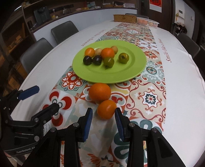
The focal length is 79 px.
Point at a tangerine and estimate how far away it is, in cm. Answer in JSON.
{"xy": [106, 109], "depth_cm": 11.9}
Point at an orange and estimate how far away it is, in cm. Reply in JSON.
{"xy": [100, 92], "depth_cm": 12.9}
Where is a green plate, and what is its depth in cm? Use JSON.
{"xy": [112, 75], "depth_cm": 17.2}
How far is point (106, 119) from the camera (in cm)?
12.3
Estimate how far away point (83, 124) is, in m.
0.08
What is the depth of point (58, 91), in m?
0.19
